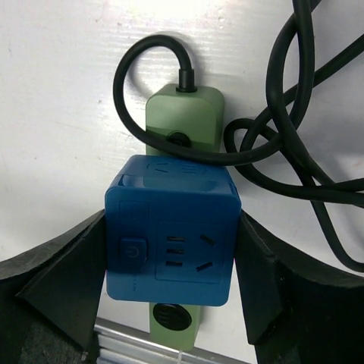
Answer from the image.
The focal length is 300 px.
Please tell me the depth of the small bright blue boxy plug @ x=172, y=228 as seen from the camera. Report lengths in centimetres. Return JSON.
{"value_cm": 13.1}
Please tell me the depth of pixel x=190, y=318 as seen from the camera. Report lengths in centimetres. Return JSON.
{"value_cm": 26.6}
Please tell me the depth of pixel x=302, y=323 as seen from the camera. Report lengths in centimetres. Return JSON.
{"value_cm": 6.2}
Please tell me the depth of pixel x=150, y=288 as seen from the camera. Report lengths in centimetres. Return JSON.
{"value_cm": 14.1}
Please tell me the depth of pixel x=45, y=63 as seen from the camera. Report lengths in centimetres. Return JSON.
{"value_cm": 21.8}
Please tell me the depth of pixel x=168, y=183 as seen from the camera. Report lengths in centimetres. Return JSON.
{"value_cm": 13.6}
